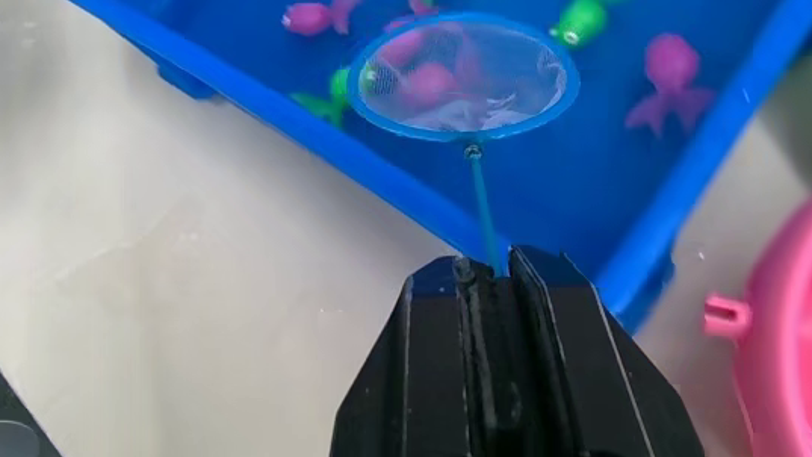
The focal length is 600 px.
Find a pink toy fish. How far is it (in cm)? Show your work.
Location: (309, 18)
Opposite edges: (287, 29), (353, 8)
Apparent size = √((353 − 287)² + (29 − 8)²) = 69 px
Physical size ≈ 3.4 cm
Depth = focal length × physical size / apparent size = 600 × 3.4 / 69 = 29.6 cm
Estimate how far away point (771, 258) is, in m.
0.143
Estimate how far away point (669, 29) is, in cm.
23.7
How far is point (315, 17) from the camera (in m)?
0.283
